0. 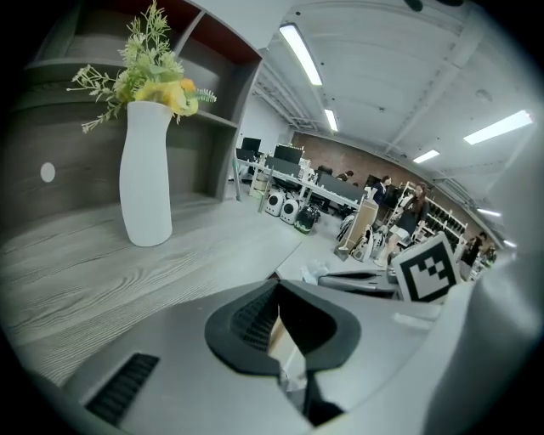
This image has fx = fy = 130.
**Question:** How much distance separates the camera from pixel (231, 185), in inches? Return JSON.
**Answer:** {"result_in": 134.6}

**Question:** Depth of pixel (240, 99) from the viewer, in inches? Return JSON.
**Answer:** {"result_in": 13.4}

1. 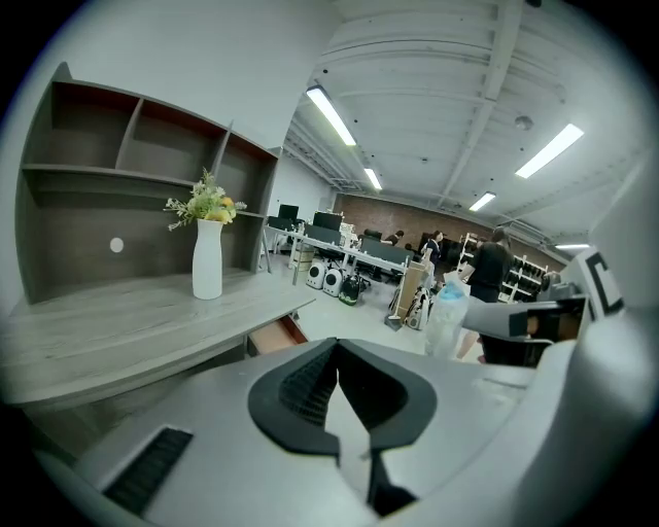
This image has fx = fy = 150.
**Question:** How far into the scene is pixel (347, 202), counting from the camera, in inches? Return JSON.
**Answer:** {"result_in": 207.9}

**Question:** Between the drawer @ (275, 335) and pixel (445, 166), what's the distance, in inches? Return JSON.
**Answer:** {"result_in": 151.8}

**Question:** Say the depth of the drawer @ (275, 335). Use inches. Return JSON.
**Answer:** {"result_in": 21.0}

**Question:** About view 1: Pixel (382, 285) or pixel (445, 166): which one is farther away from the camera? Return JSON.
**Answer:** {"result": "pixel (382, 285)"}

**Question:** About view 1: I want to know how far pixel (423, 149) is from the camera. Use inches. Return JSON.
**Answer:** {"result_in": 88.1}

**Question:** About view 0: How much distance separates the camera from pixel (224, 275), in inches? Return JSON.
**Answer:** {"result_in": 7.7}

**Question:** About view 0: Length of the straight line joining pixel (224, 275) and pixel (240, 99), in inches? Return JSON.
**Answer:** {"result_in": 20.5}

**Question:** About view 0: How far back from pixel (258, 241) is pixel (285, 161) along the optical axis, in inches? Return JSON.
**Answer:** {"result_in": 82.5}

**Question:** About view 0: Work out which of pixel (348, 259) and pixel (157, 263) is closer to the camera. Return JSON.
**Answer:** {"result": "pixel (157, 263)"}

